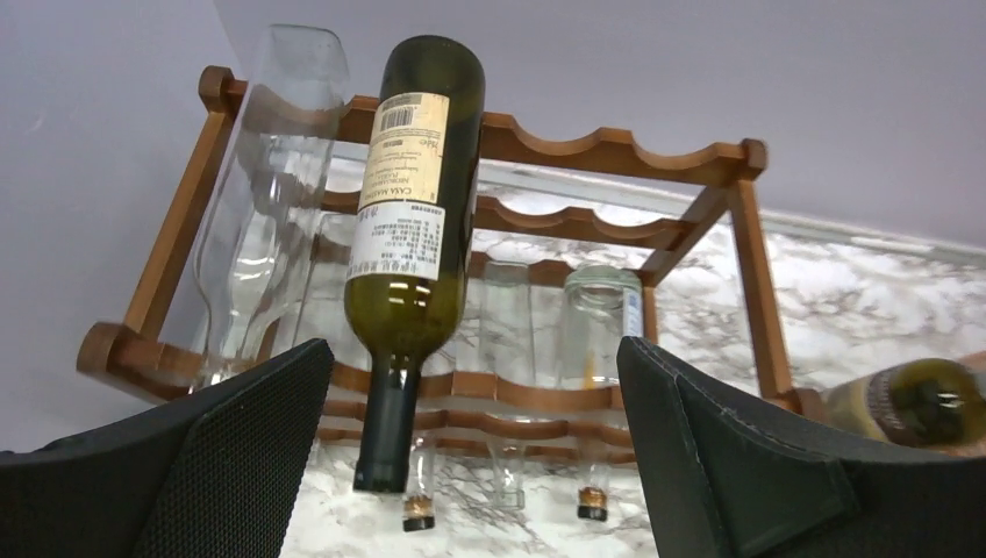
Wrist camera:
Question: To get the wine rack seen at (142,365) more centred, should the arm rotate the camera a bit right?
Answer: no

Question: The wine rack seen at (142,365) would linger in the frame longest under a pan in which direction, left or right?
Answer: left

